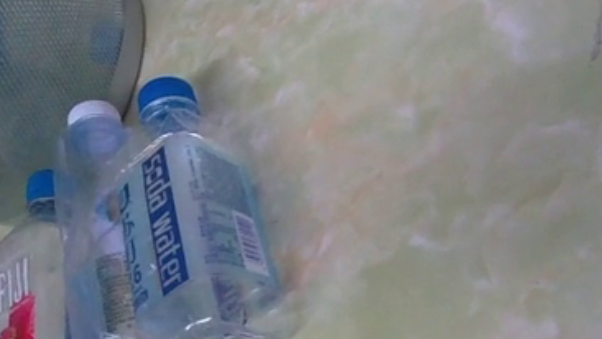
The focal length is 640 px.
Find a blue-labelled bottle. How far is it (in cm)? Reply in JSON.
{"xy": [204, 280], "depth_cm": 26.5}
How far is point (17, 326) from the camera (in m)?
0.339
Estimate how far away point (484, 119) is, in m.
0.267
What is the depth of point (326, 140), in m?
0.317
